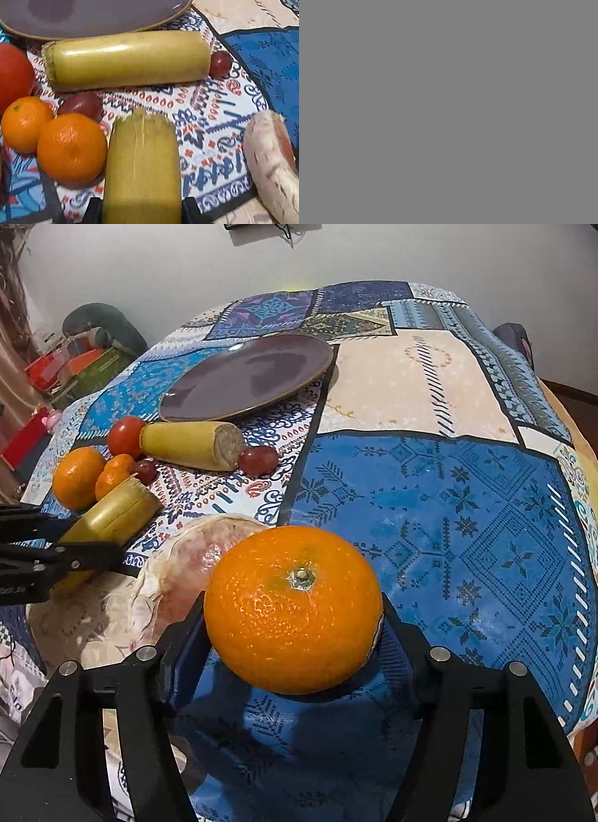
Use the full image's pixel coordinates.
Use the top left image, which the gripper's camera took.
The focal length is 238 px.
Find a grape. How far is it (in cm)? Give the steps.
Position in the image: (81, 104)
Endpoints: (64, 101), (103, 108)
Apparent size = sqrt((103 - 64)^2 + (108 - 101)^2) = 40 px
Physical size ≈ 2.4 cm
Distance from the camera = focal length * physical size / apparent size = 238 * 2.4 / 40 = 14.3 cm
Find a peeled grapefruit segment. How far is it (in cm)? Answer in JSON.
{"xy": [283, 189], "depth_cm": 11.3}
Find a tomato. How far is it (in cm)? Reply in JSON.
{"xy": [0, 77], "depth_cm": 11.7}
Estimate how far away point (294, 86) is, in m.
0.189
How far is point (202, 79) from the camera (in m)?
0.159
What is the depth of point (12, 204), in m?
0.117
